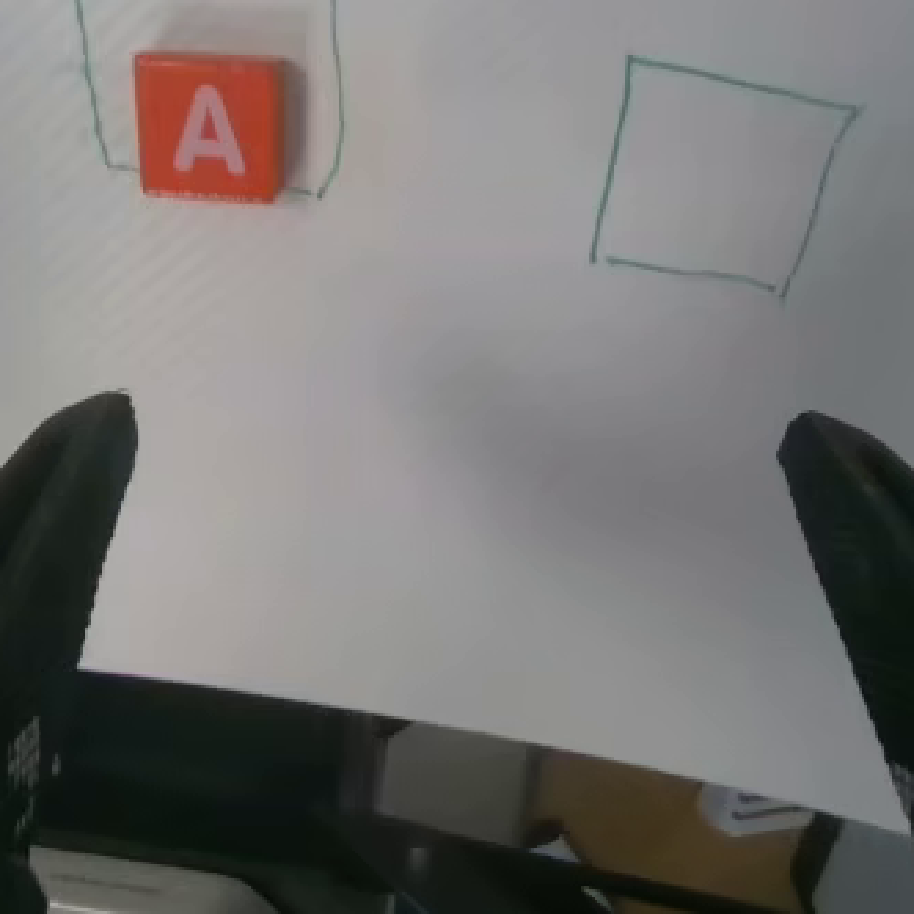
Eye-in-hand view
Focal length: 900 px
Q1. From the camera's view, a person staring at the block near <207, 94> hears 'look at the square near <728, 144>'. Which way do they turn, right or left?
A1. Right.

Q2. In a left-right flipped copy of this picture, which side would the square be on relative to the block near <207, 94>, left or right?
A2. Left.

